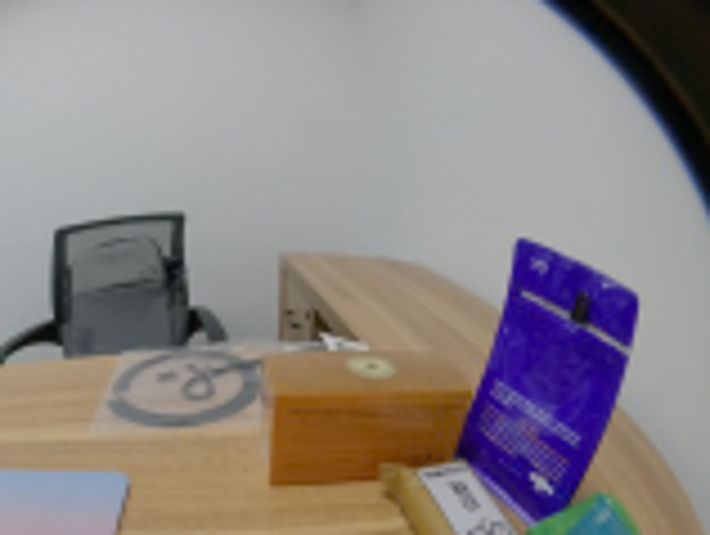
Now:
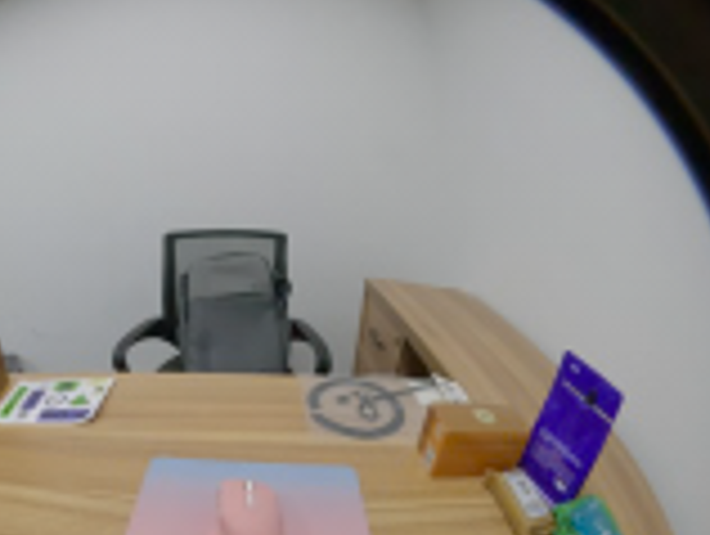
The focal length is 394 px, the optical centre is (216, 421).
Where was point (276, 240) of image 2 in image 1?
[173, 222]
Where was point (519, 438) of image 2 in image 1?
[450, 403]
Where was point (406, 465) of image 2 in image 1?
[232, 465]
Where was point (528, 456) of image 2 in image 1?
[474, 436]
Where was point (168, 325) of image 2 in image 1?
[56, 327]
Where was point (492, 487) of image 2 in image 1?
[399, 499]
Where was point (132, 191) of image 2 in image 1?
[36, 193]
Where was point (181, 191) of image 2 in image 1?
[84, 187]
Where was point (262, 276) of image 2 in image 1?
[151, 260]
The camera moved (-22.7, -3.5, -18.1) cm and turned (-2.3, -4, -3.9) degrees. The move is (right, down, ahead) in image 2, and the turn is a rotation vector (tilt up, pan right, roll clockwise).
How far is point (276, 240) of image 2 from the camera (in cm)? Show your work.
Match in image 1: (173, 222)
Lens distortion: too large to triangulate
Depth by eye ≈ 126.8 cm
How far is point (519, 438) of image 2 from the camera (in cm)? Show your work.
Match in image 1: (450, 403)
Lens distortion: too large to triangulate
Depth by eye ≈ 41.7 cm
